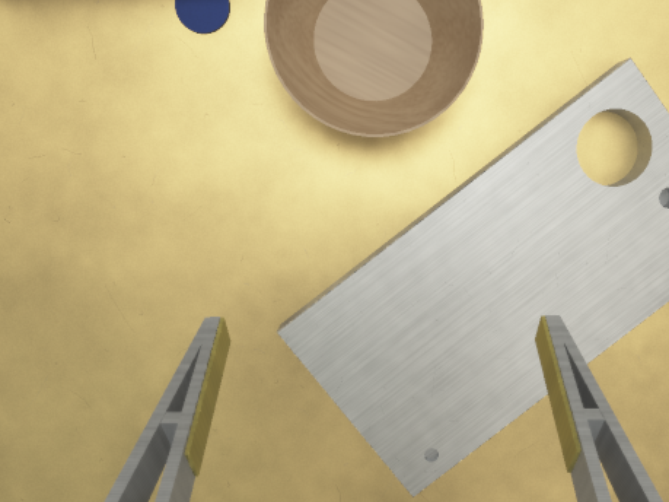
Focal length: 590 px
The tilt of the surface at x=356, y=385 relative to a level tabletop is 0°.
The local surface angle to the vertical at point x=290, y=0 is 31°.
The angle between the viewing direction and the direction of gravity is 8°.
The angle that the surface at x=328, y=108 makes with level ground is 60°.
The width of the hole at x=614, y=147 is 3.6 cm.
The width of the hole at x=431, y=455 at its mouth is 0.7 cm.
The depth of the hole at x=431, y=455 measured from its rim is 0.4 cm.
